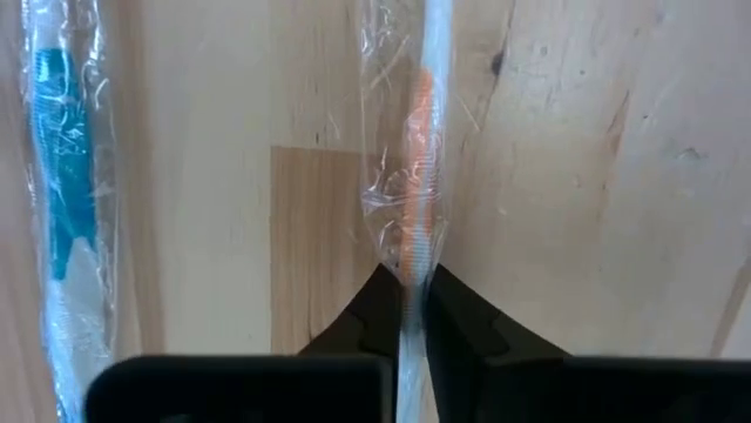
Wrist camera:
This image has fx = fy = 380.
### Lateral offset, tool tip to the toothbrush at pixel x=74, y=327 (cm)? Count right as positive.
-9.0

